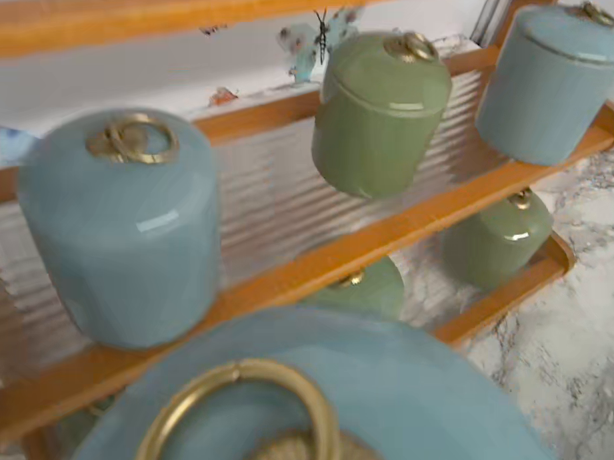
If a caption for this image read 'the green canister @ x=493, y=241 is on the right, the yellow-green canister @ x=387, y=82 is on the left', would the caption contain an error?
No.
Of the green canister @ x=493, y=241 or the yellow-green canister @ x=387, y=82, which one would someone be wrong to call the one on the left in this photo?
The green canister.
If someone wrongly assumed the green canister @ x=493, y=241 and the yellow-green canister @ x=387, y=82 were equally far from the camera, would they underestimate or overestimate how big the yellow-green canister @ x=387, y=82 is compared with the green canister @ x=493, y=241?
Overestimate.
